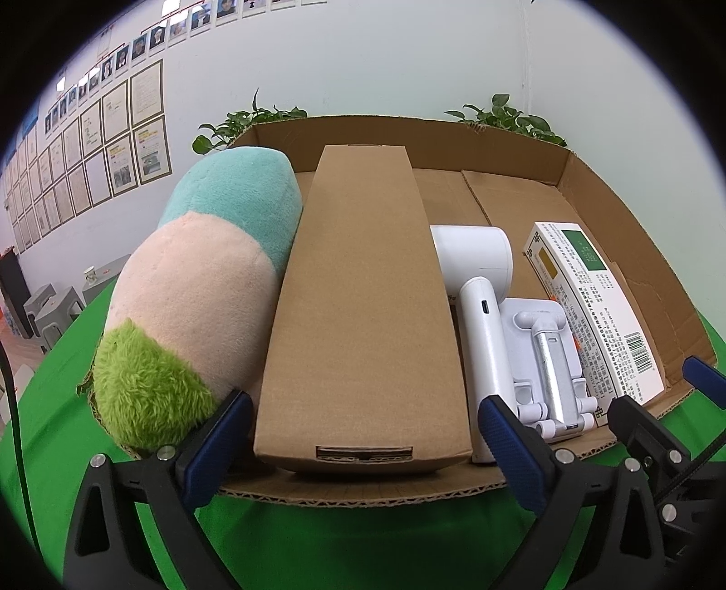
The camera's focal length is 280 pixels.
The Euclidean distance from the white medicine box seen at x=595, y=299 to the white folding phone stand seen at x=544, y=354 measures 0.072 metres.
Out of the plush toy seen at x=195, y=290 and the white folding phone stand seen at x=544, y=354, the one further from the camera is the white folding phone stand.
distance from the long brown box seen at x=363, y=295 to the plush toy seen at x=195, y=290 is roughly 0.073 metres
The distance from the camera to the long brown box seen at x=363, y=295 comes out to 0.127 metres.
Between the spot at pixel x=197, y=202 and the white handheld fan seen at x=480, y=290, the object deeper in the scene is the white handheld fan seen at x=480, y=290.
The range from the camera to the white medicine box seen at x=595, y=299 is 0.162 metres.
